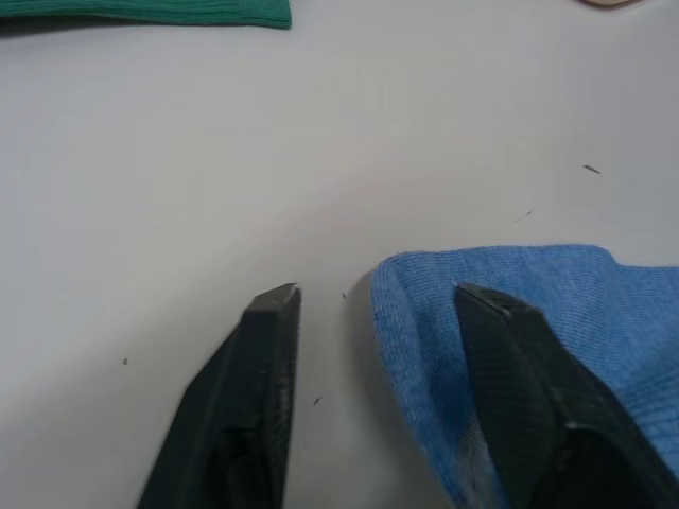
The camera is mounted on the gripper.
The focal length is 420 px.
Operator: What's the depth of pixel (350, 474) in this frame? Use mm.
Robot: Approx. 93 millimetres
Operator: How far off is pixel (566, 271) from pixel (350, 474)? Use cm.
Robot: Approx. 8.3 centimetres
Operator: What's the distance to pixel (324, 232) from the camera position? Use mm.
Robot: Approx. 127 millimetres
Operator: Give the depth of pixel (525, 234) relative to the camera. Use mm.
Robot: Approx. 150 millimetres
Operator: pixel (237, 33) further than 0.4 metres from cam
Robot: No
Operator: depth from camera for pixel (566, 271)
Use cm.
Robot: Approx. 12.2 centimetres
